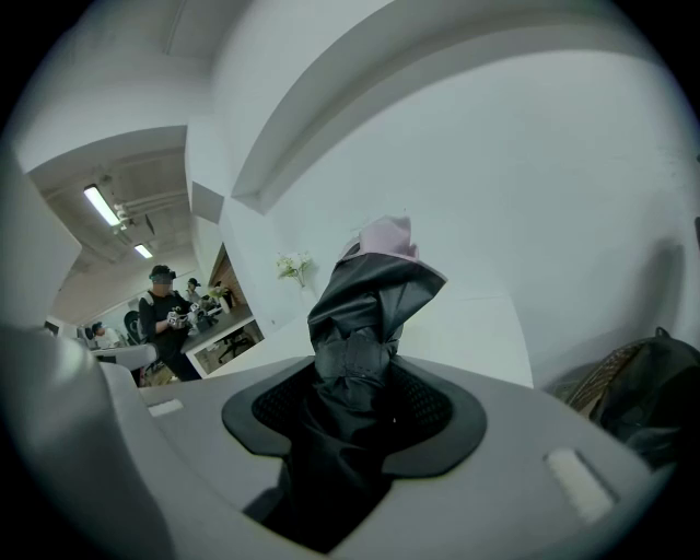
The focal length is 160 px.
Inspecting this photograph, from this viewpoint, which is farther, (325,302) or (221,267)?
(221,267)

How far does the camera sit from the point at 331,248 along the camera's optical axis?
2.043 ft

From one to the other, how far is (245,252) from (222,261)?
1775mm

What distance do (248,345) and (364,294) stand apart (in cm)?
305.9

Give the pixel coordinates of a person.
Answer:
(164, 311)

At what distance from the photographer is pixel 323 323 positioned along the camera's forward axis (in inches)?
3.89

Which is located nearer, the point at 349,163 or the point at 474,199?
the point at 474,199

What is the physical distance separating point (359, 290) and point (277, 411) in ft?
0.26

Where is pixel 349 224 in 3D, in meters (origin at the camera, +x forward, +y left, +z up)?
(0.535, 0.007, 0.173)

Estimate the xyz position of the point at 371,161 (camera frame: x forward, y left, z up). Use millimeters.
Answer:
(409, -56, 326)

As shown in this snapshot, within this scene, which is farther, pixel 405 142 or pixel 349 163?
pixel 349 163

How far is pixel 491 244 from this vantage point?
0.31 m

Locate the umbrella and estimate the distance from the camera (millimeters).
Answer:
(366, 318), 95 millimeters

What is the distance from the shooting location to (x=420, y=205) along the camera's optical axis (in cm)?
38.1

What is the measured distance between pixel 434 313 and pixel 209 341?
1.53 metres

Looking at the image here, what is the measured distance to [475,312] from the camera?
334mm

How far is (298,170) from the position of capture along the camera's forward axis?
0.58 m

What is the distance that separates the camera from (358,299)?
0.10 m

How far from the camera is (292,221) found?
713mm
